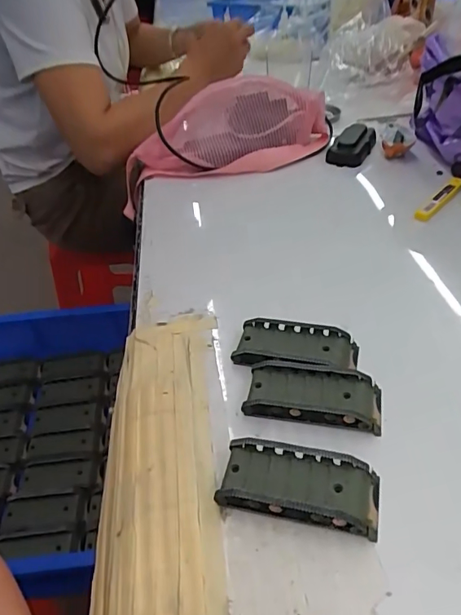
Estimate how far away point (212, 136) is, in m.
0.630
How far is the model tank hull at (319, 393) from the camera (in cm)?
35.4
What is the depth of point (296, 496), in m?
0.291
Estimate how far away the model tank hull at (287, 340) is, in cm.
39.1
